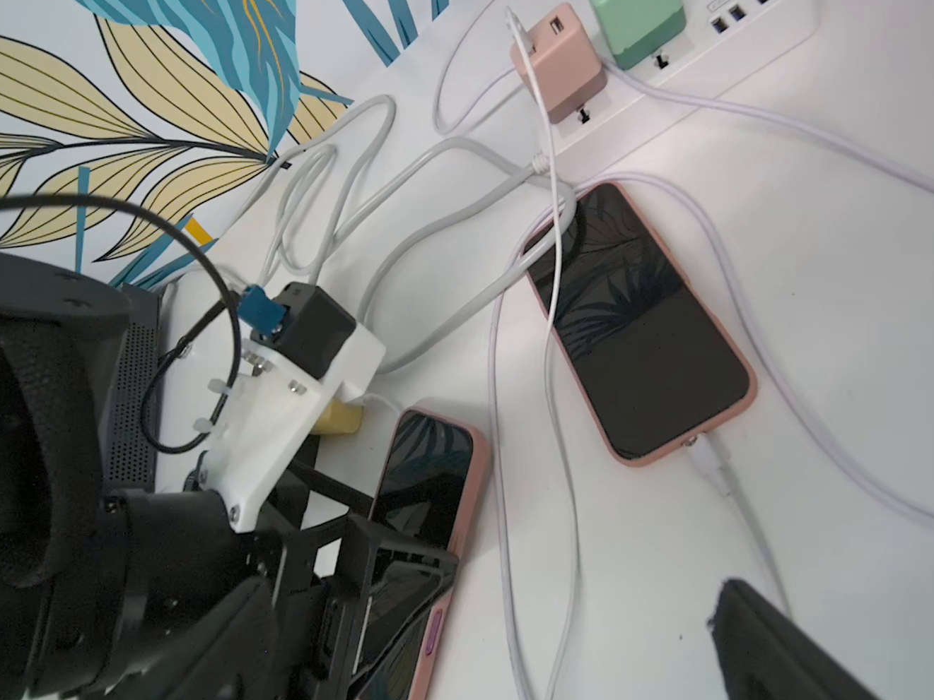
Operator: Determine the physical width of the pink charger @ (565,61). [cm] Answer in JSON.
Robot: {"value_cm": 3.5}
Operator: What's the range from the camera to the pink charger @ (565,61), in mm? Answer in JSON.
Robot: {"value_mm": 266}
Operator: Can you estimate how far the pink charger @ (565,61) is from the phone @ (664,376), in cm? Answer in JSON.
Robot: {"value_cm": 17.0}
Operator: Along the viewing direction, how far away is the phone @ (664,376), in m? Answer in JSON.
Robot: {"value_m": 0.231}
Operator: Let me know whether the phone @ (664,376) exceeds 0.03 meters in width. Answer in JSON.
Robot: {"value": true}
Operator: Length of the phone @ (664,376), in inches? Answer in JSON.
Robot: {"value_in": 5.2}
